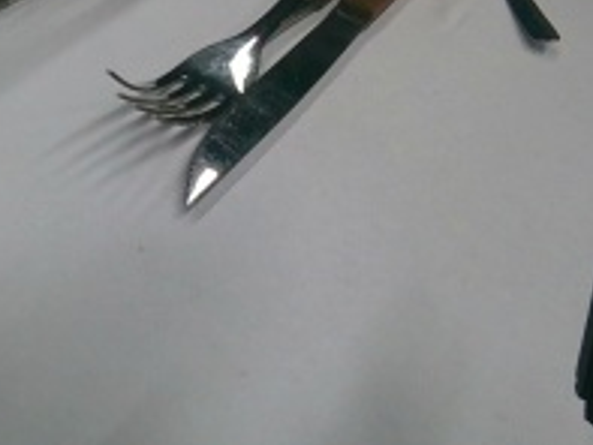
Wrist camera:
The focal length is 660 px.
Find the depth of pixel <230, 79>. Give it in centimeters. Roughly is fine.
20
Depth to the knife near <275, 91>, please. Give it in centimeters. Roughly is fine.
20
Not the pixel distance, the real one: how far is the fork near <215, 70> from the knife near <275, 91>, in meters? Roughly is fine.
0.02
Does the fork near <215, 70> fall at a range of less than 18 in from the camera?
yes
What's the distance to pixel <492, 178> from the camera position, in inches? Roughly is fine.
8
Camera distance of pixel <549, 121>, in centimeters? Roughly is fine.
23
